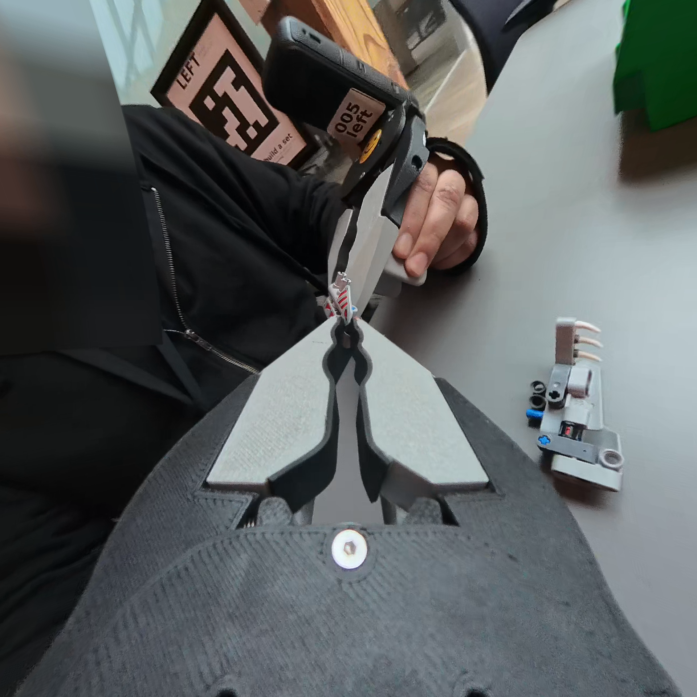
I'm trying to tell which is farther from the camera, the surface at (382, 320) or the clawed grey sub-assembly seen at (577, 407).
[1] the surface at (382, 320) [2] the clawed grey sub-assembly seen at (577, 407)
1
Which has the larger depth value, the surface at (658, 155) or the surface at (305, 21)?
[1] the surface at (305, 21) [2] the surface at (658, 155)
1
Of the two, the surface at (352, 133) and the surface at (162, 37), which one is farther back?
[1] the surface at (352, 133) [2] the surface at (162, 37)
2
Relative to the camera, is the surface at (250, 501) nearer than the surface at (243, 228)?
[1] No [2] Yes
2
